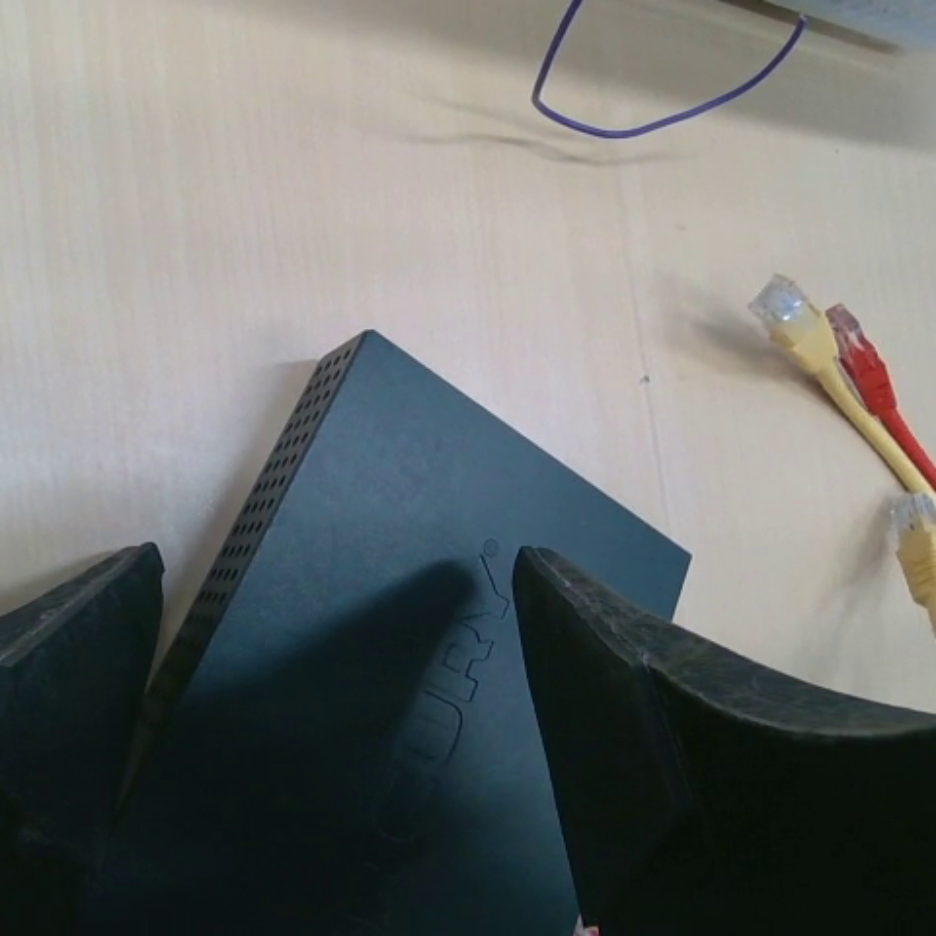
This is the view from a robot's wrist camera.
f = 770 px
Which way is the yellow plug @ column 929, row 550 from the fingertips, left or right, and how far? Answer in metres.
0.186 m right
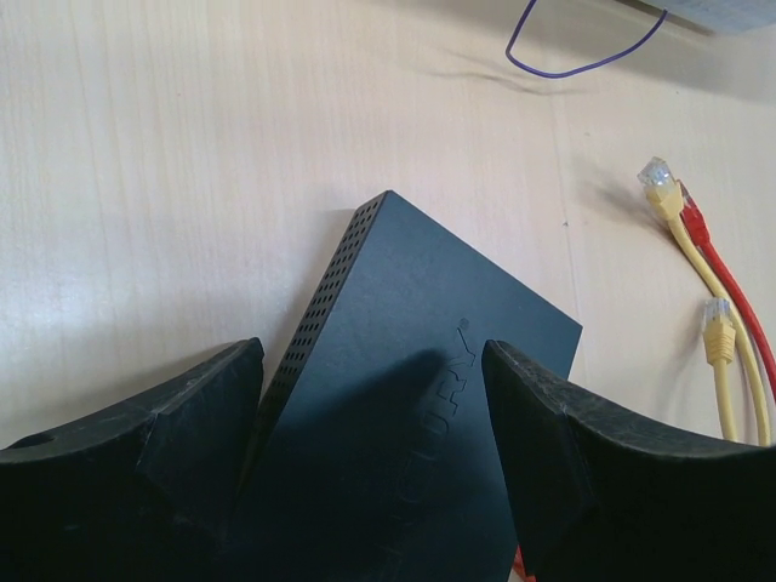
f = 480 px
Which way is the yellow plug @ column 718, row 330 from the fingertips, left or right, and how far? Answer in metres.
0.183 m right
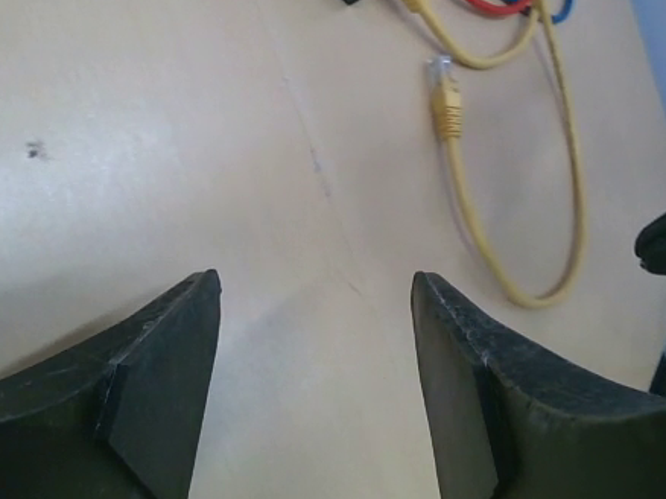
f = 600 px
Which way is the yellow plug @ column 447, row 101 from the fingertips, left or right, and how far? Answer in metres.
0.060 m right
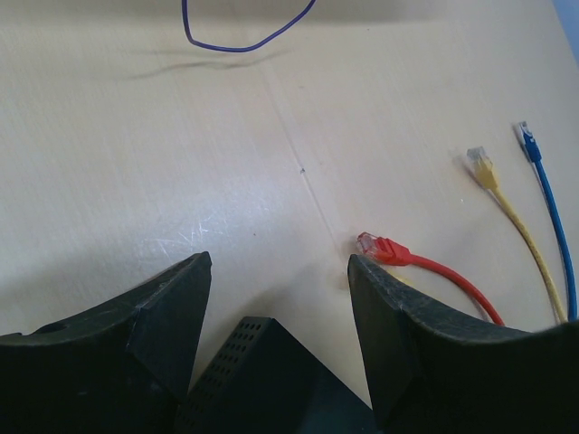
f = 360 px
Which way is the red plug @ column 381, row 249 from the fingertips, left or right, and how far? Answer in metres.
0.057 m right
